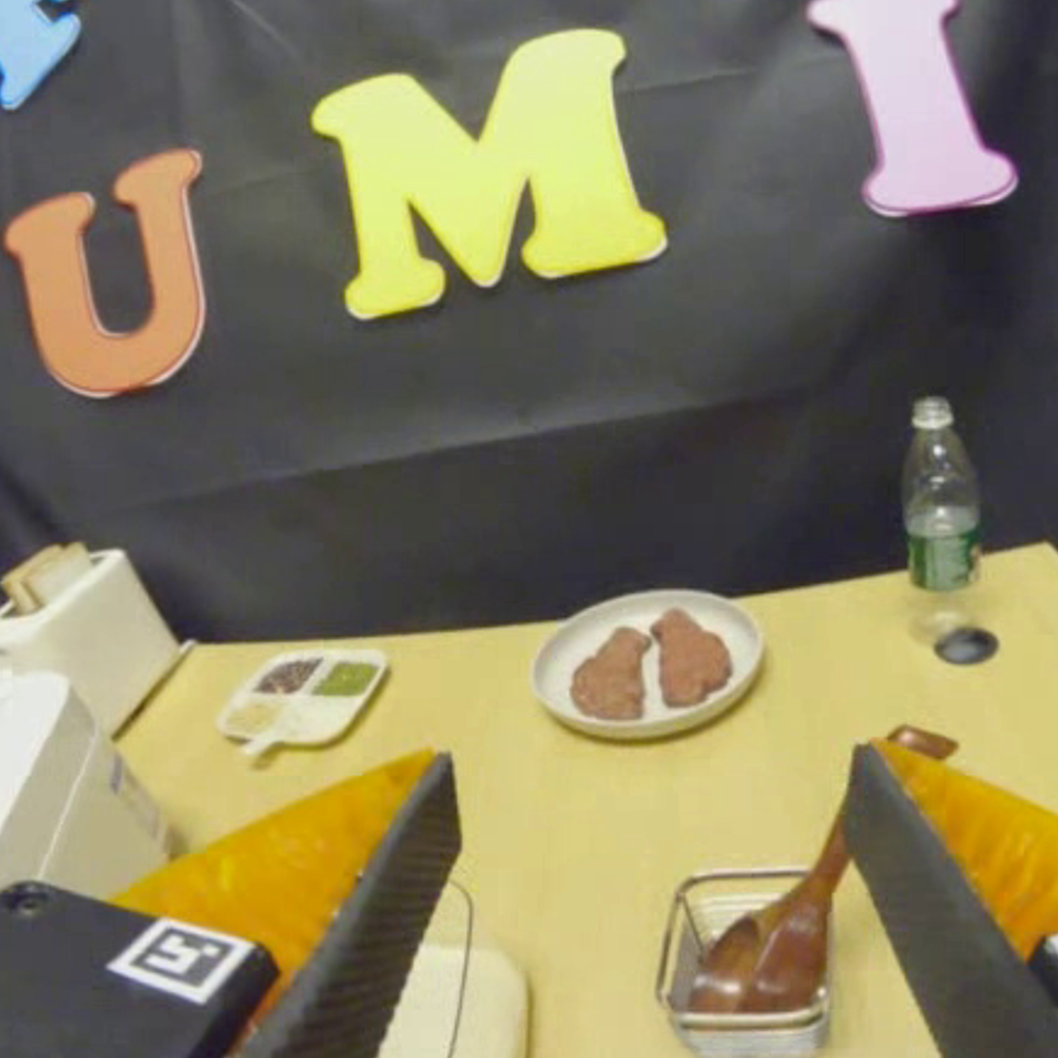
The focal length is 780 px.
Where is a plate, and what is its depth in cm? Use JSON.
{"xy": [628, 611], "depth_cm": 74.1}
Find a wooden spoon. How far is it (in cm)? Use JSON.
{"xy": [769, 952], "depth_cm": 27.7}
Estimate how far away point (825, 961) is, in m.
0.272
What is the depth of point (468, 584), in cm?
88.3
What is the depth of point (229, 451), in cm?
84.2
